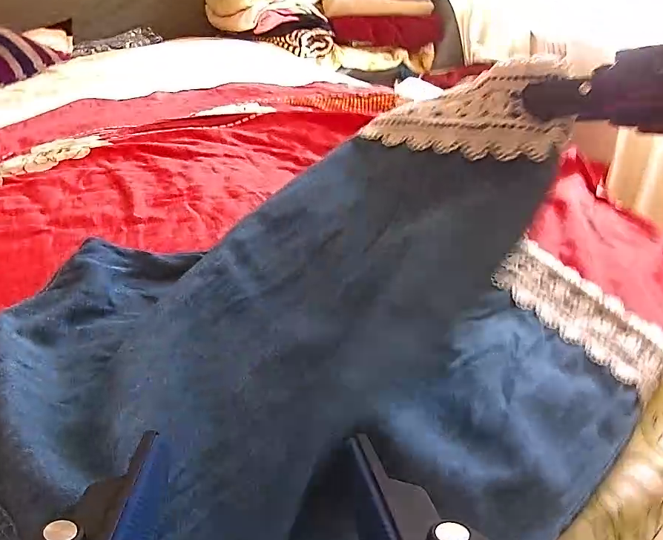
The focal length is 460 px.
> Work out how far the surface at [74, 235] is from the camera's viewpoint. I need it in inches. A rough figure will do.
11
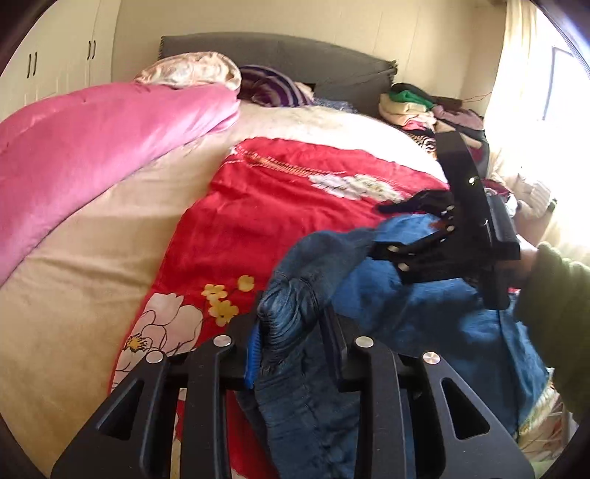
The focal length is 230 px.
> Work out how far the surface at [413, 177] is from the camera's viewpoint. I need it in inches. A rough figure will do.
23
